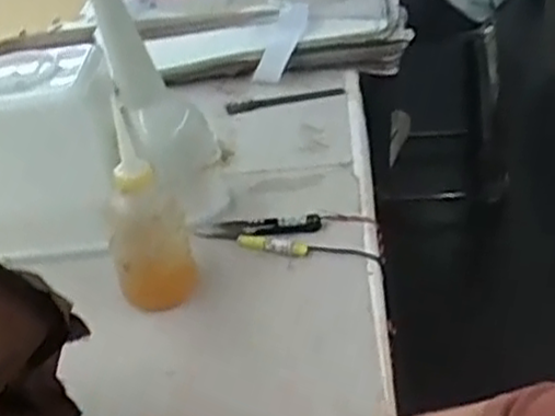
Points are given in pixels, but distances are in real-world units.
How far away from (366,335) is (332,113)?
0.373 metres

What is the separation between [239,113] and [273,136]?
0.246 feet

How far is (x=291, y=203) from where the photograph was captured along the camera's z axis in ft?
2.517

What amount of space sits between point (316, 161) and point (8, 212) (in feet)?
1.021

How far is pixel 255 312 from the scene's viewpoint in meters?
0.627

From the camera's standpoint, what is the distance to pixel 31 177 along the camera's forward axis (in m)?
0.692

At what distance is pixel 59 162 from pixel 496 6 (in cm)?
172.4

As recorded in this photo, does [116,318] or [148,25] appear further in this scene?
[148,25]

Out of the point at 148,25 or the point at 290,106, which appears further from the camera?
the point at 148,25

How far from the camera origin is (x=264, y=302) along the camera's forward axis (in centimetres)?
63.9

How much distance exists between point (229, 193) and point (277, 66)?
27.3 cm

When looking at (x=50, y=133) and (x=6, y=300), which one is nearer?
(x=6, y=300)

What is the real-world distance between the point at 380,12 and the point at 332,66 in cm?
8.9

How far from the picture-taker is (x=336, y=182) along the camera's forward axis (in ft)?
2.601

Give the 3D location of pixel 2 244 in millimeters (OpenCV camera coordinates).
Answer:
(-250, 33, 726)

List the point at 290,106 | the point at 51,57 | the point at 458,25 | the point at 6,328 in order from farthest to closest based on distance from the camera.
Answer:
1. the point at 458,25
2. the point at 290,106
3. the point at 51,57
4. the point at 6,328

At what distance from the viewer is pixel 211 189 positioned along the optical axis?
774mm

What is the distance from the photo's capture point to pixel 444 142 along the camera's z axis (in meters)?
2.477

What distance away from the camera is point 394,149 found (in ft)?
7.334

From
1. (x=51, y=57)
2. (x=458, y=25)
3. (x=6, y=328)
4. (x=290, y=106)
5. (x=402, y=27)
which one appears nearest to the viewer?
(x=6, y=328)

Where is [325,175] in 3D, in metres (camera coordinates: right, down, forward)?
(0.047, -0.032, 0.802)

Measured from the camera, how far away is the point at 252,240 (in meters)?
0.720

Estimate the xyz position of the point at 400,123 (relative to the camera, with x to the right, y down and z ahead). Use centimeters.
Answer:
(31.6, -22.0, 212.7)
